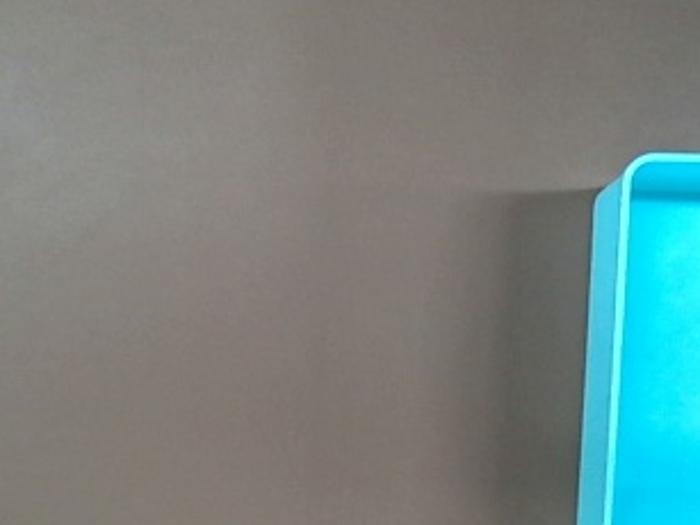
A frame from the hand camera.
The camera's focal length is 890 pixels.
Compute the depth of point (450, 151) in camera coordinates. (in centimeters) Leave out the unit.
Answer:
55.2
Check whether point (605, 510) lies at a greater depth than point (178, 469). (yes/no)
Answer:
no
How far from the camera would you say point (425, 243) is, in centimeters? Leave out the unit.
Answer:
55.3
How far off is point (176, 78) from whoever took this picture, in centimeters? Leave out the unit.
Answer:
55.8
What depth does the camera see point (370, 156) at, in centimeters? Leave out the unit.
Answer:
55.4
